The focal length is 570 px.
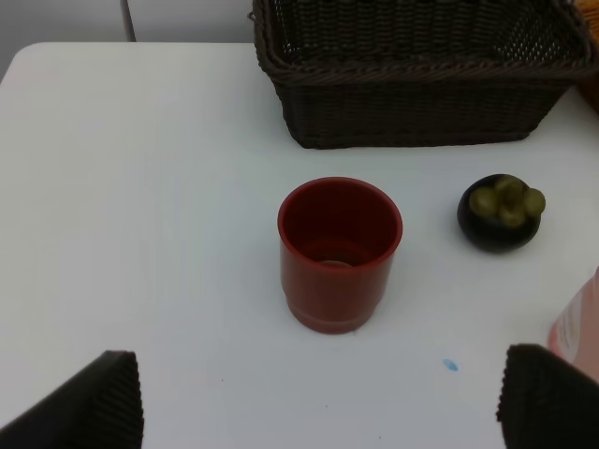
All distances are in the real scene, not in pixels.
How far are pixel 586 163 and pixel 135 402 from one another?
0.524 meters

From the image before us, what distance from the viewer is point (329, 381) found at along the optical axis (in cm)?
38.9

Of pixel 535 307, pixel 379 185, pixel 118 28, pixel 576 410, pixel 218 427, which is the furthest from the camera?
pixel 118 28

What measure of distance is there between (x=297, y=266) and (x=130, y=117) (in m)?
0.290

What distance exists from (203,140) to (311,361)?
0.244 metres

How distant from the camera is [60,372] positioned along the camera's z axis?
386mm

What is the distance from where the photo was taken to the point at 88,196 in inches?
19.05

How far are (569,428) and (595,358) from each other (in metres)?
0.274

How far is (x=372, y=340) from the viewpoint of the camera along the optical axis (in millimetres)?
409

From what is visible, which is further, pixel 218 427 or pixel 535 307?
pixel 535 307

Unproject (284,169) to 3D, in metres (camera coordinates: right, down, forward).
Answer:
(-0.012, -0.047, 0.516)

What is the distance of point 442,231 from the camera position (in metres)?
0.475

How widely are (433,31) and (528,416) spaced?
0.574 metres

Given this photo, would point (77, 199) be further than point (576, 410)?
Yes

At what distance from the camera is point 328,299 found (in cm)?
37.0

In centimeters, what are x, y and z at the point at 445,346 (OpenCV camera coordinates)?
(10.5, 9.0, 40.9)

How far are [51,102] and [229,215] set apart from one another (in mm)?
232

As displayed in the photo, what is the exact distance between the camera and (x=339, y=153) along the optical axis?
533 millimetres

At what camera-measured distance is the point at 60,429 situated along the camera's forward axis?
0.281 ft

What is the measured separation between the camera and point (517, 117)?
51.8 centimetres

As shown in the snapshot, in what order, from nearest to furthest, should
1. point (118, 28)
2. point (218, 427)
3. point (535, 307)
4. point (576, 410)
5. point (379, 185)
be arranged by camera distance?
point (576, 410)
point (218, 427)
point (535, 307)
point (379, 185)
point (118, 28)

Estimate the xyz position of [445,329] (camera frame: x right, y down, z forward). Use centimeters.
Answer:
(10.8, 7.9, 41.7)

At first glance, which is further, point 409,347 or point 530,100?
point 530,100
